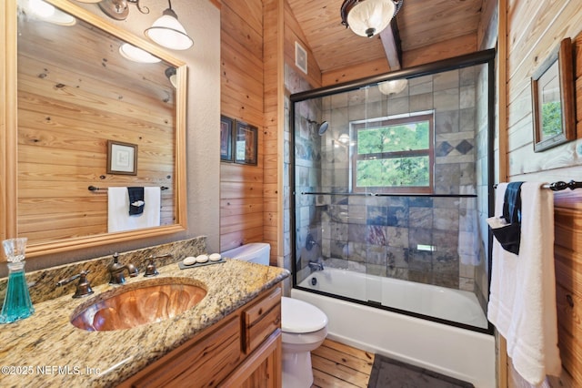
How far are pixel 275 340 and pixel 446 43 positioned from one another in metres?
3.08

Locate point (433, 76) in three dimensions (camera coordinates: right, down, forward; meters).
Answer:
(1.37, -1.13, 2.19)

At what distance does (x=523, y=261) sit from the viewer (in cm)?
78

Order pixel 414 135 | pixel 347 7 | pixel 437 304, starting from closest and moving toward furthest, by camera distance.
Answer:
pixel 347 7 < pixel 437 304 < pixel 414 135

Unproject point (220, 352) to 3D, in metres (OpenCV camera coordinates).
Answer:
(-0.24, 0.54, 0.77)

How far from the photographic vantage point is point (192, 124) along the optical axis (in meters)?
1.34

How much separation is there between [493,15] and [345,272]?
96.1 inches

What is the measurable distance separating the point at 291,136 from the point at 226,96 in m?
0.74

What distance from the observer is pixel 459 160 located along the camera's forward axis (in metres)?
2.20

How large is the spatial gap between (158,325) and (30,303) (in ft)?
1.46

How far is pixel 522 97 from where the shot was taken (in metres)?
1.14

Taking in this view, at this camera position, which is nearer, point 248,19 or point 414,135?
point 248,19

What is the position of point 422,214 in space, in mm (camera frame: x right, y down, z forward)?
(1385, 216, 2396)

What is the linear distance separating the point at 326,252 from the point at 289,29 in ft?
8.03

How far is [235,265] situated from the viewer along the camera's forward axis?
1169 mm

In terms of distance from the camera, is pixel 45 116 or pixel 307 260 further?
pixel 307 260

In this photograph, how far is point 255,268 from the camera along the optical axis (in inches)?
44.4

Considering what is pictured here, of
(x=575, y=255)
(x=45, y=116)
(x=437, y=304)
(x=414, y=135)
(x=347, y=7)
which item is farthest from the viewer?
(x=414, y=135)

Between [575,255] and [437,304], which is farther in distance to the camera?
[437,304]

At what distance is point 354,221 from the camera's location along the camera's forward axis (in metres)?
2.73

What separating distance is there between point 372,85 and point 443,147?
98 centimetres

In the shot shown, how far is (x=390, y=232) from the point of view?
2.55 metres

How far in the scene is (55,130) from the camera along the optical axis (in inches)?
34.0
